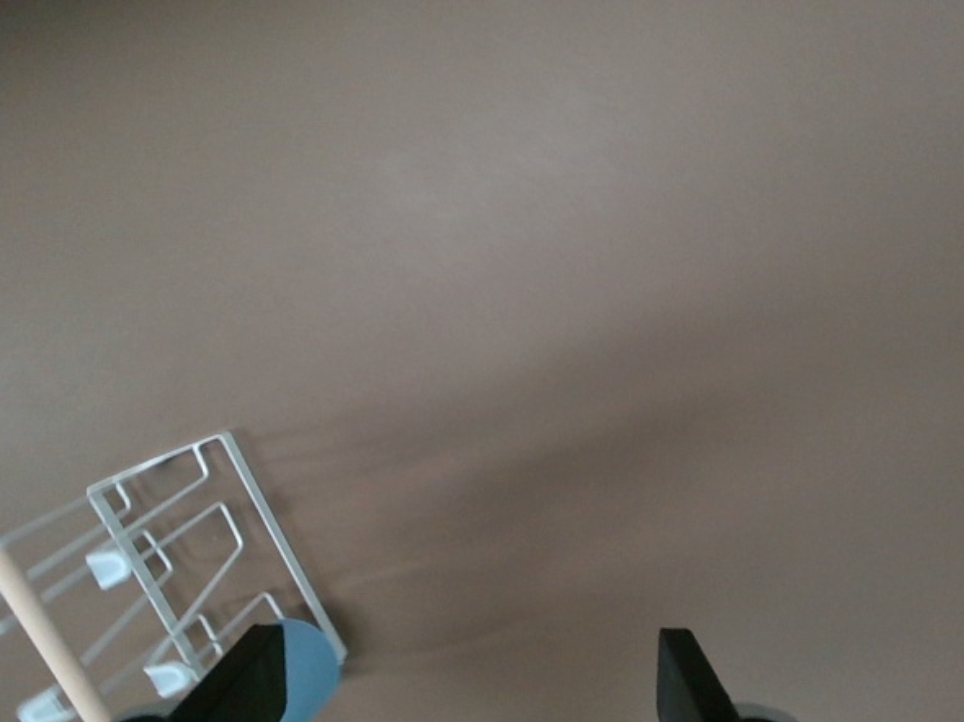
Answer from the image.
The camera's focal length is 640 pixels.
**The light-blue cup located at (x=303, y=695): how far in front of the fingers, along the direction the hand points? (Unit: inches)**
~11.7 in

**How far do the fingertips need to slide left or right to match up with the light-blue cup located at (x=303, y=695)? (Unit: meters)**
Left: 0.151 m

